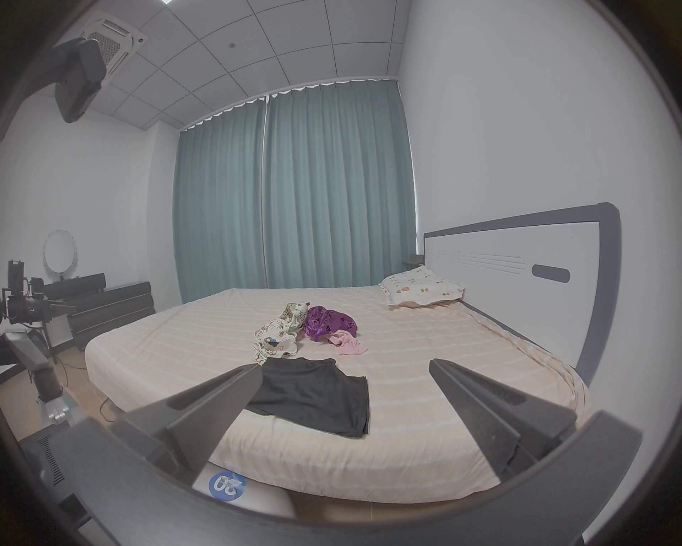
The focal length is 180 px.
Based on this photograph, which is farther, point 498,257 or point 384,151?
point 384,151

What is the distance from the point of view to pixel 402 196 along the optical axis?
1810 mm

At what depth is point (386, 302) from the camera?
103.2 cm

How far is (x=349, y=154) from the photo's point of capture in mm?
1787

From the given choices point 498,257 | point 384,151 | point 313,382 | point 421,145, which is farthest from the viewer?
point 384,151

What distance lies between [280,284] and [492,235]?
1.985 m

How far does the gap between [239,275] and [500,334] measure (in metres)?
2.460

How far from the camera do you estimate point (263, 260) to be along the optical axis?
205.5 cm

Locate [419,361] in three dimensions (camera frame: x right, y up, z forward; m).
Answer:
(0.243, -0.269, 0.510)

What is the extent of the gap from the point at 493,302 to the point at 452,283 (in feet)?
1.133

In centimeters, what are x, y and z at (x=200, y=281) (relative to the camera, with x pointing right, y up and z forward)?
(-197.6, -10.9, 220.3)

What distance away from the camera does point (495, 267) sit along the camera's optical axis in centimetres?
67.1

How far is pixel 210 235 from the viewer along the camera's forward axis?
2.077m

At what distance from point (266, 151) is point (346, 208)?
1.210m

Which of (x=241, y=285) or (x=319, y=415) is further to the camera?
(x=241, y=285)

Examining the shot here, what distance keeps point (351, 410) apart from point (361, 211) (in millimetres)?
1820

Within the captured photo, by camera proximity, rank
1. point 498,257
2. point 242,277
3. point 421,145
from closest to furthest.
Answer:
point 498,257 → point 421,145 → point 242,277

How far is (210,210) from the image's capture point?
6.645 feet

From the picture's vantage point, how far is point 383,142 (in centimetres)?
172.3

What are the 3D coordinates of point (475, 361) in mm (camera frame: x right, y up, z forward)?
(415, -268, 457)

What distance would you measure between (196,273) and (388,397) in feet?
9.259

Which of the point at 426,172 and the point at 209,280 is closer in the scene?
the point at 426,172

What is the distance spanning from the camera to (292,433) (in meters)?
0.296
